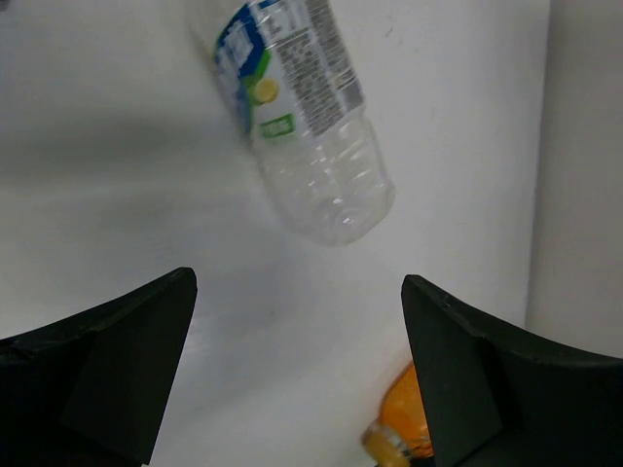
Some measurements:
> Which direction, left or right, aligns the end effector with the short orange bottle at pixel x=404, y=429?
Right
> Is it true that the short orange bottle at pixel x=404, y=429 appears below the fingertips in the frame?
Yes
